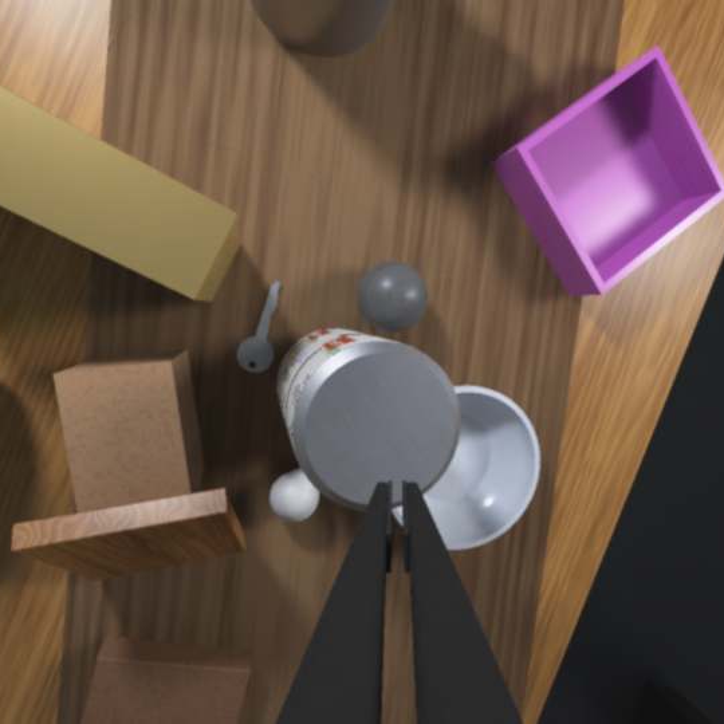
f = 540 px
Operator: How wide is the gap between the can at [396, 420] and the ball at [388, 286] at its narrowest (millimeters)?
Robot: 7 mm
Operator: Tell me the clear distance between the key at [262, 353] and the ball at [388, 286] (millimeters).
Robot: 44 mm
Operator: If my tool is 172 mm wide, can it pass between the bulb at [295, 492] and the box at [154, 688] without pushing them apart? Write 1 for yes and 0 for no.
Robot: 0
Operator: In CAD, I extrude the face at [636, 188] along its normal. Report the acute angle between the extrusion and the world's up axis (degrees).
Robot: 0 degrees
